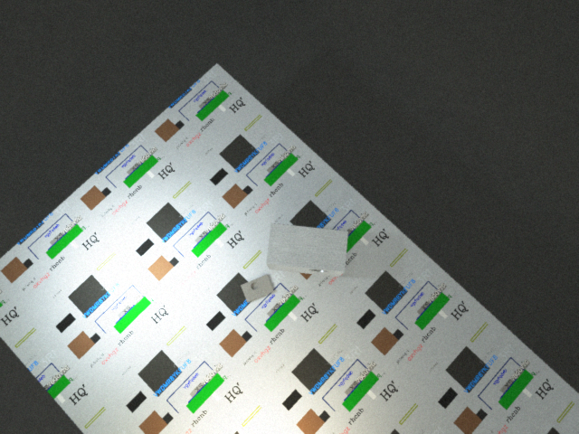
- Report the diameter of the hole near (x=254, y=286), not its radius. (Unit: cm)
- ~1.6 cm.
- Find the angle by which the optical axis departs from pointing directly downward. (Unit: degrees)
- ~12 degrees.
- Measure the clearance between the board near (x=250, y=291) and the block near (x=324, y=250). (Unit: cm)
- ~1.1 cm.
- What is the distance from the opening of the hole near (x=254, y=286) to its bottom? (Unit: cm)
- ~0.7 cm.
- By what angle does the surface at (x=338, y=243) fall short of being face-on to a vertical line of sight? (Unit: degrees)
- ~0 degrees.
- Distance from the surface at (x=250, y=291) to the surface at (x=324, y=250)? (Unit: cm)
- ~20.1 cm.
